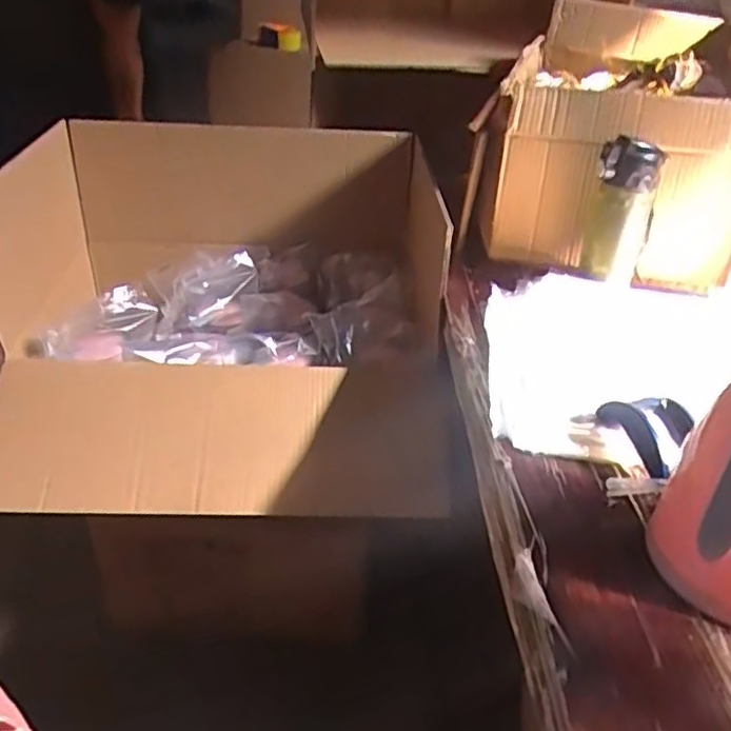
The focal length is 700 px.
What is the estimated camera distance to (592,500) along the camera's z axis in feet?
2.15

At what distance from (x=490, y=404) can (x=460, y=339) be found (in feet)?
0.56

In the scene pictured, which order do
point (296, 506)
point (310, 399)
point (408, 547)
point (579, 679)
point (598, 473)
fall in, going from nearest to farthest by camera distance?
1. point (579, 679)
2. point (598, 473)
3. point (296, 506)
4. point (310, 399)
5. point (408, 547)

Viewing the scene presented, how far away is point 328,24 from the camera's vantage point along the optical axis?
153.8 cm

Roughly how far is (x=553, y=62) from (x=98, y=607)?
1412 mm

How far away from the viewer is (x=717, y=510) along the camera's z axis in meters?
0.47

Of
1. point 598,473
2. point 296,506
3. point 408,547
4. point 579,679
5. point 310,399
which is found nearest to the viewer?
point 579,679

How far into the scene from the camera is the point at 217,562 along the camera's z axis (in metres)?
1.18

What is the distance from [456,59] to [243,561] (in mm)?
1446

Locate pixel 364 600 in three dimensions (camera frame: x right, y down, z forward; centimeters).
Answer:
(-0.1, 39.3, 116.9)

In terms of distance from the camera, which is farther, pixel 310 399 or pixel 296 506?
pixel 310 399

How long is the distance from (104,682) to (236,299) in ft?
2.34

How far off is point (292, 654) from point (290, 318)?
57.5 cm

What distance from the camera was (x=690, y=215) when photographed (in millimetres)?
940

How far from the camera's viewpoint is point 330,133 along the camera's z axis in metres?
1.32

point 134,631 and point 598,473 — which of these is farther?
point 134,631

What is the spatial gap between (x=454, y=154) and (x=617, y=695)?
116.6 cm

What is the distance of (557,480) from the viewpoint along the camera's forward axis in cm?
67.6

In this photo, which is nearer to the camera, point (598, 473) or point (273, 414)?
point (598, 473)

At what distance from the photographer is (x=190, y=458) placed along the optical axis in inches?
36.86

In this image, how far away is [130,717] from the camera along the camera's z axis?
122.1cm

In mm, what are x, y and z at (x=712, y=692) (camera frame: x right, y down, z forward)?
(242, 228, 487)

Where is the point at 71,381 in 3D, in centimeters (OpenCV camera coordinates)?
(-40.8, 2.3, 96.9)
